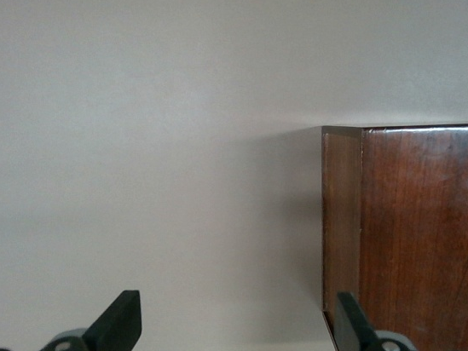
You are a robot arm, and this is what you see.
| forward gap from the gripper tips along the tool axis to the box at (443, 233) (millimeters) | 210 |
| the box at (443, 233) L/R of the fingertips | right |
